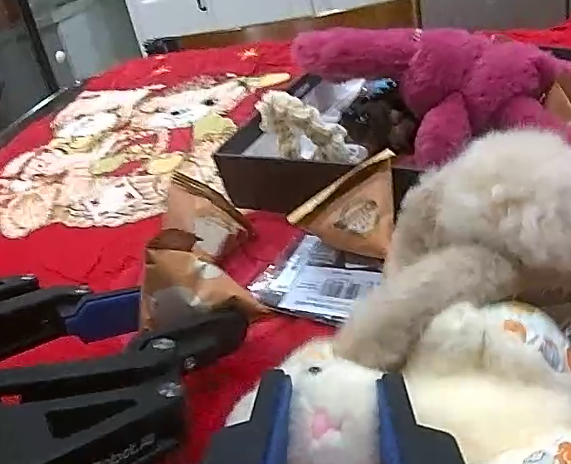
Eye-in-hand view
please estimate depth for the surface at x=277, y=119
Answer:
29.9 cm
please estimate depth for the surface at x=278, y=412
Answer:
10.4 cm
please estimate depth for the surface at x=300, y=308
Answer:
23.2 cm
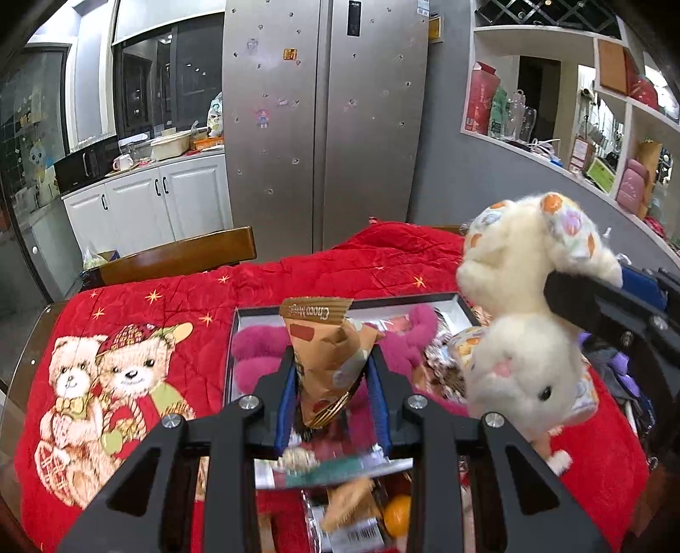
please estimate depth for the surface at x=202, y=114
Answer:
135.8 cm
please estimate depth for the surface at x=394, y=110
Answer:
94.5 cm
please estimate depth for the surface at x=427, y=237
Answer:
50.2 cm
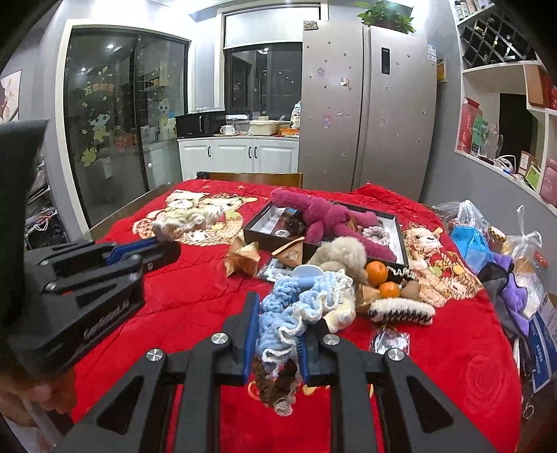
please estimate depth for the surface at x=184, y=344
Answer:
23.2 cm
please estimate depth for the surface at x=381, y=139
Answer:
109.4 cm
please estimate depth for the surface at x=251, y=71
Answer:
177.8 cm
